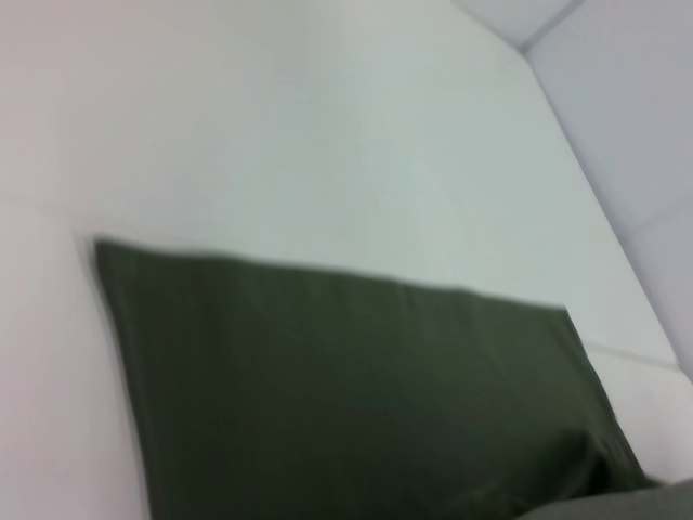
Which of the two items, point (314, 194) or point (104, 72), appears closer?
point (104, 72)

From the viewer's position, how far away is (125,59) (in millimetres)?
446

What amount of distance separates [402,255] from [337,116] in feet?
0.483

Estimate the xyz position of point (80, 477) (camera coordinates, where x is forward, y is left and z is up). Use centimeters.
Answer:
(28.4, 11.0, -9.1)

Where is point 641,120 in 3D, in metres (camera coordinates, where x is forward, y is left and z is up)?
(0.997, -0.452, 0.215)

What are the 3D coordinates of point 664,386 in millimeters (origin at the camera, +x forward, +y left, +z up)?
(798, -389, -146)

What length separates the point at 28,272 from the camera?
0.319 meters

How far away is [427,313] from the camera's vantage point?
0.532m

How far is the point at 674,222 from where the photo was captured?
0.942 m

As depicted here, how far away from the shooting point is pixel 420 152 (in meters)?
0.687

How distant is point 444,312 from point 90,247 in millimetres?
301

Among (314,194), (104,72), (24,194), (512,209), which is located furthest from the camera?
(512,209)

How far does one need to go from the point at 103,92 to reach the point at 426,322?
0.939 feet

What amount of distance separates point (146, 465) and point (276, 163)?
0.862 feet

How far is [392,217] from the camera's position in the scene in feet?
1.896

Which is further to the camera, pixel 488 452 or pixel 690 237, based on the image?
pixel 690 237

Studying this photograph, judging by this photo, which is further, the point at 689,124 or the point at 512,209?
the point at 689,124

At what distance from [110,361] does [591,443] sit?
0.445 metres

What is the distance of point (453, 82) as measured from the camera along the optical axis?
0.861 m

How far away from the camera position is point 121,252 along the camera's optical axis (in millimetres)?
362

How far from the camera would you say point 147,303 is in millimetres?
355

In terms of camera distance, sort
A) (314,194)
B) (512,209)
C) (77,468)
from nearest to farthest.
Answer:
(77,468) < (314,194) < (512,209)

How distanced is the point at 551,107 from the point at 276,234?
0.801 metres
